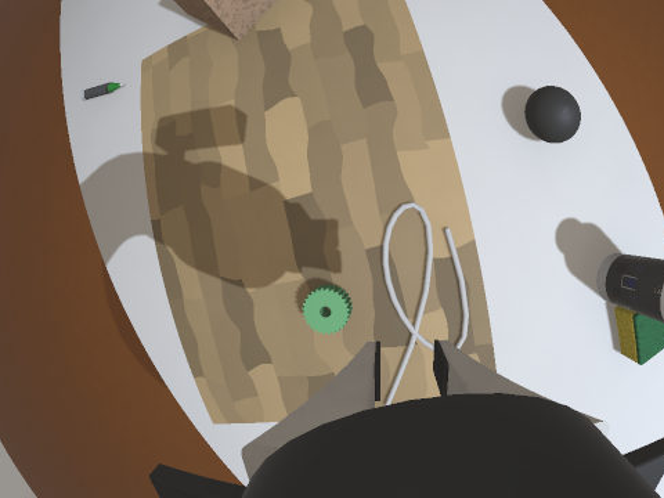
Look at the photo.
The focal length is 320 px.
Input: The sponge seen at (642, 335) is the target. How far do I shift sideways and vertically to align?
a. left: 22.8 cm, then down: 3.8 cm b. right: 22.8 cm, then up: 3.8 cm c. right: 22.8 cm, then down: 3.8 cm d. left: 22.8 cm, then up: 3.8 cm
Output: c. right: 22.8 cm, then down: 3.8 cm
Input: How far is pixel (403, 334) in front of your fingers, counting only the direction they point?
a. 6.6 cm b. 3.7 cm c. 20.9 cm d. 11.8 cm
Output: d. 11.8 cm
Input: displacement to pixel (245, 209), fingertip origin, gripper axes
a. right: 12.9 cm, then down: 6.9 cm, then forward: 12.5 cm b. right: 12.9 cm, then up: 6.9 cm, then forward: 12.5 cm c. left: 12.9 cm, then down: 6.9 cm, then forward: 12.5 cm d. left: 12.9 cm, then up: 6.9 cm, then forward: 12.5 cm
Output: d. left: 12.9 cm, then up: 6.9 cm, then forward: 12.5 cm
